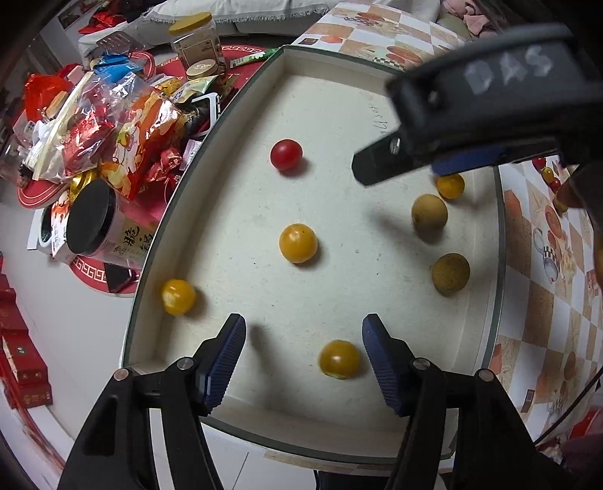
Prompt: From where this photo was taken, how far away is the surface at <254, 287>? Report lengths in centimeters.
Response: 13.8

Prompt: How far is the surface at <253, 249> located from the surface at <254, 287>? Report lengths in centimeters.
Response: 2.3

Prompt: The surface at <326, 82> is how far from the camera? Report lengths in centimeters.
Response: 18.1

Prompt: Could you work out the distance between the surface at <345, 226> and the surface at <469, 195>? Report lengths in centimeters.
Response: 12.2

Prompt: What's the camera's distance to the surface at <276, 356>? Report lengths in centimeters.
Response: 13.0

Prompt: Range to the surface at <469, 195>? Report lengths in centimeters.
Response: 15.8

